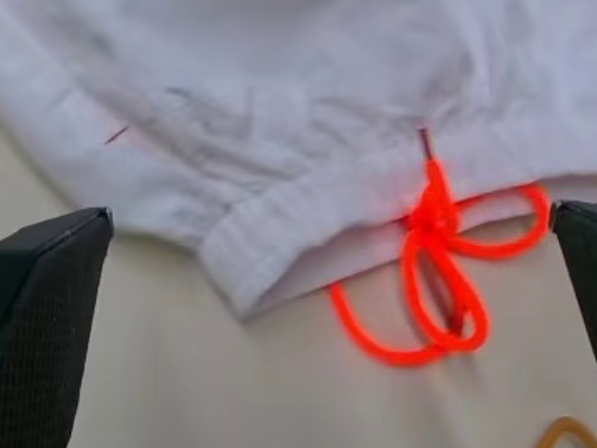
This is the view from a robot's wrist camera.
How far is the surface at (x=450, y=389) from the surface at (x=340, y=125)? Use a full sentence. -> In the real scene, the surface at (x=450, y=389) and the surface at (x=340, y=125) are separated by 9.0 cm, point to point.
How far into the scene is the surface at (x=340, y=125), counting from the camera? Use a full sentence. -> Looking through the camera, the surface at (x=340, y=125) is about 20.1 cm away.
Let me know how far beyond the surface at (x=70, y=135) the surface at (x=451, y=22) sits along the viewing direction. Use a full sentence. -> Depth-wise, the surface at (x=451, y=22) exceeds the surface at (x=70, y=135) by 3.0 cm.
